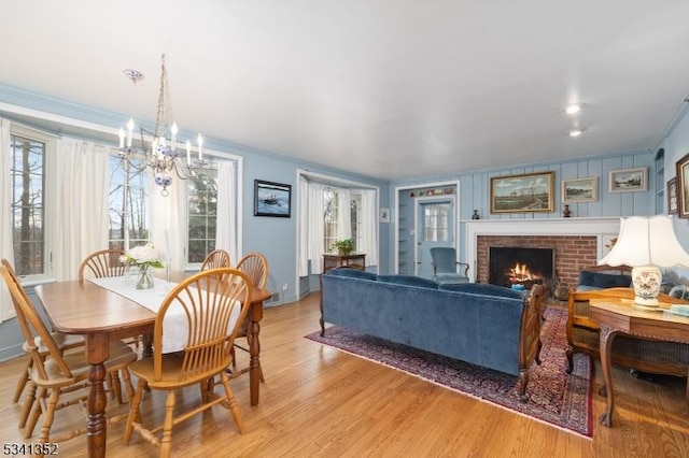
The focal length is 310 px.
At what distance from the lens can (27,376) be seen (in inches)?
75.1

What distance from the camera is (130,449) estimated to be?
1604 millimetres

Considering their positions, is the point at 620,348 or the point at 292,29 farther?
the point at 620,348

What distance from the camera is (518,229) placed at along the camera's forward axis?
5281 mm

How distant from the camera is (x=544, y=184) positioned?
199 inches

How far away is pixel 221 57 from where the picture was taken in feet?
6.77

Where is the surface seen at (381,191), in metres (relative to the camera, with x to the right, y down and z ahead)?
(0.82, -0.82, 6.79)

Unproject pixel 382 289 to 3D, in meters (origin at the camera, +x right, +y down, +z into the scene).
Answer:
(0.34, 0.54, 2.72)

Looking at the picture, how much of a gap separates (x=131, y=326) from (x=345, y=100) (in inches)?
89.9

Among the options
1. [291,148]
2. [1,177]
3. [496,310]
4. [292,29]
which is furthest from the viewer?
[291,148]

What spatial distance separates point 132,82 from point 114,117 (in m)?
0.93

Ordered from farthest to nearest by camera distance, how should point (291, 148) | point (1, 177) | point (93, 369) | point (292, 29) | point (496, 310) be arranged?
1. point (291, 148)
2. point (1, 177)
3. point (496, 310)
4. point (292, 29)
5. point (93, 369)

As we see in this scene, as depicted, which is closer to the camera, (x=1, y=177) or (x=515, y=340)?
(x=515, y=340)

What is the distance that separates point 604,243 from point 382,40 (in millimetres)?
4702

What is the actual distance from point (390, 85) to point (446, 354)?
85.0 inches

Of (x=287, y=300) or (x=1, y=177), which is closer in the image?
(x=1, y=177)

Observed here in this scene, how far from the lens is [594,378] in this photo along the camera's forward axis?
93.8 inches

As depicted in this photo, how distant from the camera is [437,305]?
240 cm

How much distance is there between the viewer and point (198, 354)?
1.56 metres

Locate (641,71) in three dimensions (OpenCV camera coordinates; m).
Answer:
(2.10, -1.12, 2.18)

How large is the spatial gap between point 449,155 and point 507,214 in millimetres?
1766

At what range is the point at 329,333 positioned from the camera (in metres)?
3.35

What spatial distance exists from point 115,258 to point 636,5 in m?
4.11
